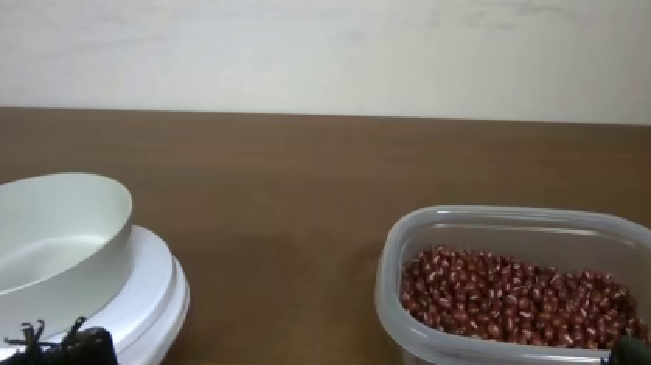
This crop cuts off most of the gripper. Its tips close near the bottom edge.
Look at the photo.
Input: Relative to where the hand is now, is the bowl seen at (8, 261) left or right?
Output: left
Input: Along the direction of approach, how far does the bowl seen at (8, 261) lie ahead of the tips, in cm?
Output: 19.7
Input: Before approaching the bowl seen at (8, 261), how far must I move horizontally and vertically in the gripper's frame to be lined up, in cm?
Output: left: 23.2, then down: 11.5
